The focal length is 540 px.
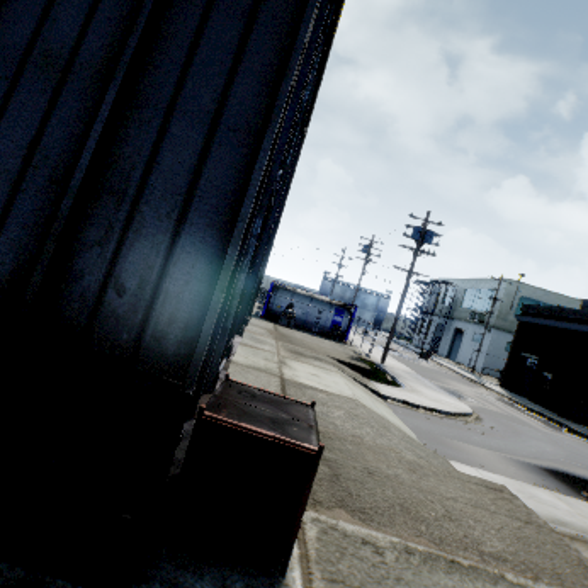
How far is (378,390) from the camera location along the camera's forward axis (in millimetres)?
22321

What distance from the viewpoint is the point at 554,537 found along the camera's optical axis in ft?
28.8

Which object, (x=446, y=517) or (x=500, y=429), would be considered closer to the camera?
(x=446, y=517)

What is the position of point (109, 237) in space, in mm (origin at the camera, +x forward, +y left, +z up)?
(4485, 1565, 484)

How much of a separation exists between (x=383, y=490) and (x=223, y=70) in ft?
20.9

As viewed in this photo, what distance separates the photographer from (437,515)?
8013mm

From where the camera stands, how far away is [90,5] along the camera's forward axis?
487 cm

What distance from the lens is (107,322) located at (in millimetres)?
4356

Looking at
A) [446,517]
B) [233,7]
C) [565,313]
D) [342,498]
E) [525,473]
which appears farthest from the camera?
[565,313]

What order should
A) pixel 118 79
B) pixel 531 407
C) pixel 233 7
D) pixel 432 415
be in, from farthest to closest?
pixel 531 407 > pixel 432 415 > pixel 233 7 > pixel 118 79

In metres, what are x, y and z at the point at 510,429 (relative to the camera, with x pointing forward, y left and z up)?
(24.71, -9.41, -5.88)

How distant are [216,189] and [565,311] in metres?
40.4

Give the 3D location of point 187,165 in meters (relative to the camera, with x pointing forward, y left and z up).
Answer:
(4.68, 0.94, 1.13)

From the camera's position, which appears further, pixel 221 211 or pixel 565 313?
pixel 565 313

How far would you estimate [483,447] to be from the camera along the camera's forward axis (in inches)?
720

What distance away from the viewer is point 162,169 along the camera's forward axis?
465cm

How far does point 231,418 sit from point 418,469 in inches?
240

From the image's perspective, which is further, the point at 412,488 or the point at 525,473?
the point at 525,473

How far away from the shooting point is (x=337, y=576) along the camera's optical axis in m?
5.32

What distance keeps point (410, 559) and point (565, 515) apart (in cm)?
777

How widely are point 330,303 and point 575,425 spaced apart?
1785 cm

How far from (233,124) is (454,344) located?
65.0 m

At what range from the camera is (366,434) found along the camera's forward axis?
1166cm
